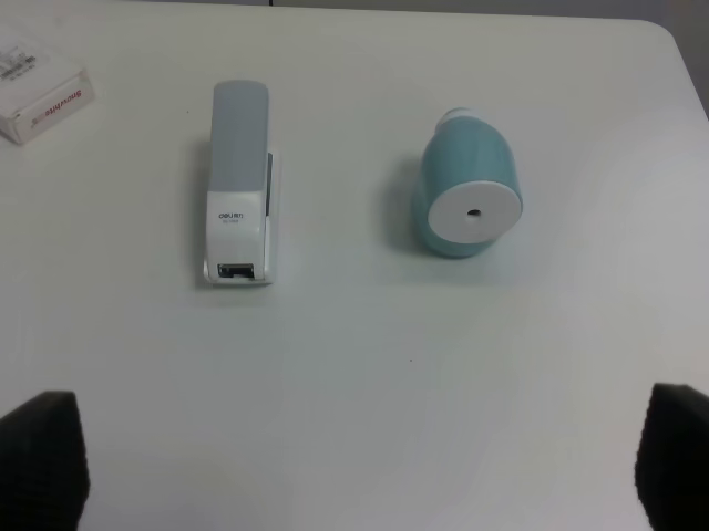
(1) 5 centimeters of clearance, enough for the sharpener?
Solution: No.
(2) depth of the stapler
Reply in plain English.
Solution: From the look of it, the stapler is 43.1 centimeters from the camera.
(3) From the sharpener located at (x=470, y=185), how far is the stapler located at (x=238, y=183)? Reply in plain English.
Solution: The sharpener and the stapler are 14.7 centimeters apart.
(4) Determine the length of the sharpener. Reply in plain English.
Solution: The overall length of the sharpener works out to 9.9 centimeters.
